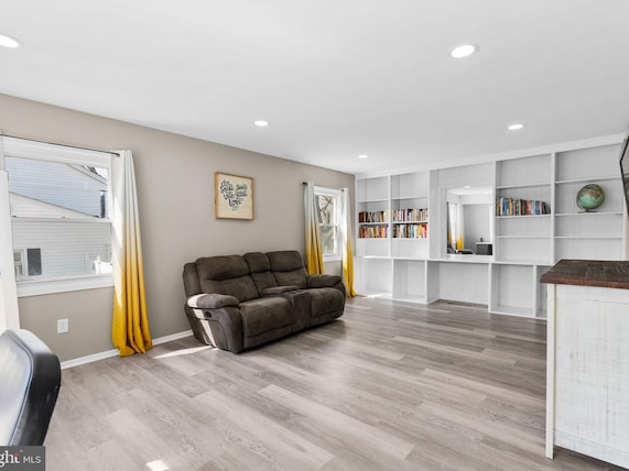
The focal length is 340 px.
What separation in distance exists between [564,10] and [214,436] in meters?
3.15

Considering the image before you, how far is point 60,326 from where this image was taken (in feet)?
10.5

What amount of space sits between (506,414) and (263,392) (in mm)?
1728

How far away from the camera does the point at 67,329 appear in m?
3.23

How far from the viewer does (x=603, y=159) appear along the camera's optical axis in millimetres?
4336

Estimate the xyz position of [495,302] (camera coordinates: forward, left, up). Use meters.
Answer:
(5.16, -2.80, -1.03)

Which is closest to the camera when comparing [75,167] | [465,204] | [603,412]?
[603,412]

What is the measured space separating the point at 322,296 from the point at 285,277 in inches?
28.0

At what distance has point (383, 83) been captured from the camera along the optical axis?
2.67m

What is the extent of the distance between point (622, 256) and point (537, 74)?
316 centimetres

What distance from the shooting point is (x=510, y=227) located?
512 cm

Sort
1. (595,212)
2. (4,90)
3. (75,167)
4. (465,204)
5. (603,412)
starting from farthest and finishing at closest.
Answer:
(465,204) > (595,212) > (75,167) > (4,90) > (603,412)

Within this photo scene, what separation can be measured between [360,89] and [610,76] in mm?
1893

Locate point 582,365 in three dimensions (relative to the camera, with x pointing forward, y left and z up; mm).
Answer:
(1739, -1404, -685)

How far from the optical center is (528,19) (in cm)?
186

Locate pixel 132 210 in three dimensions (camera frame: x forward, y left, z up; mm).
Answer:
(3536, 1879, 256)

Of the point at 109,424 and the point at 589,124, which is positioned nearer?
the point at 109,424

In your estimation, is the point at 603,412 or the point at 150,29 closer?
the point at 603,412

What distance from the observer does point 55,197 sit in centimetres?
326

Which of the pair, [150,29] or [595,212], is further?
[595,212]

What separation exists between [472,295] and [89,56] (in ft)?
19.0

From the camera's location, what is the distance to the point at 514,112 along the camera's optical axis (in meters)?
3.31

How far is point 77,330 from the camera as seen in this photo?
10.8 feet
